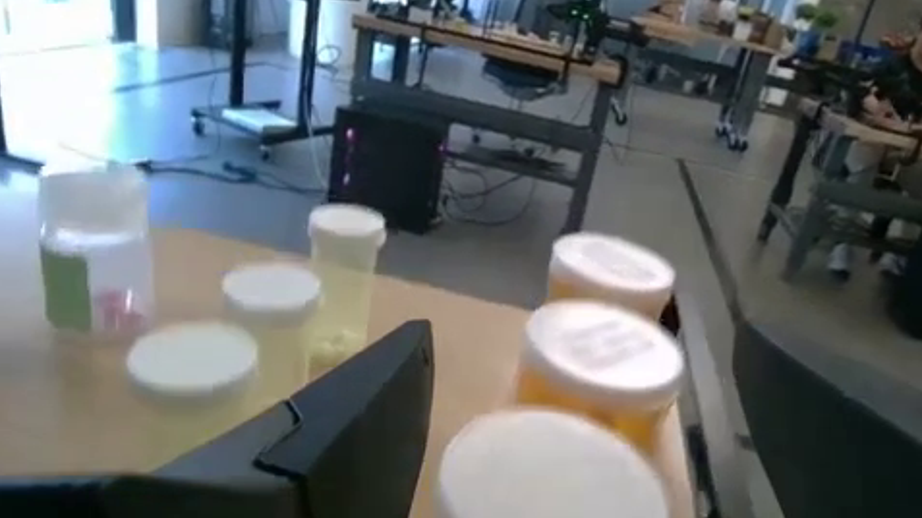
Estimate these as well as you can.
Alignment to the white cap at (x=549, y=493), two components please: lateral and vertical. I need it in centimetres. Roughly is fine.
1 cm left; 3 cm down
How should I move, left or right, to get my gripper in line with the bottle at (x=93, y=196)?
left
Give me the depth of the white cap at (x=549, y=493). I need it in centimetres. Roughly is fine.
12 cm
